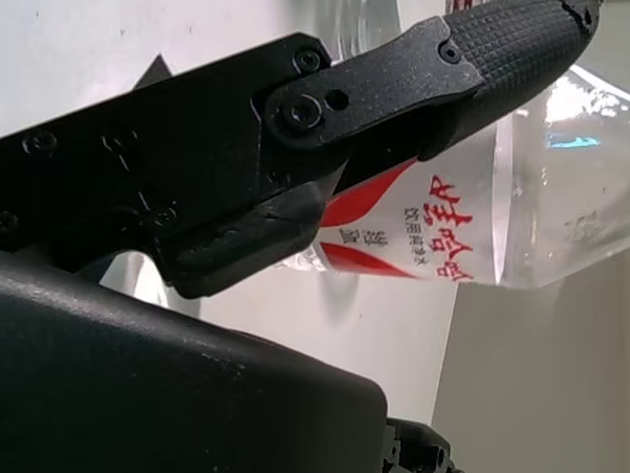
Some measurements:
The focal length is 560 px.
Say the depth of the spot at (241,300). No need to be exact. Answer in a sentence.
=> The distance between the lens and the spot at (241,300) is 24 centimetres.
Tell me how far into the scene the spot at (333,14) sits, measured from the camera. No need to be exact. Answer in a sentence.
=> The picture puts the spot at (333,14) at a depth of 26 centimetres.
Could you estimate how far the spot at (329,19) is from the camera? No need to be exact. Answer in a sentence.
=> Along the camera's viewing axis, the spot at (329,19) is 26 centimetres out.
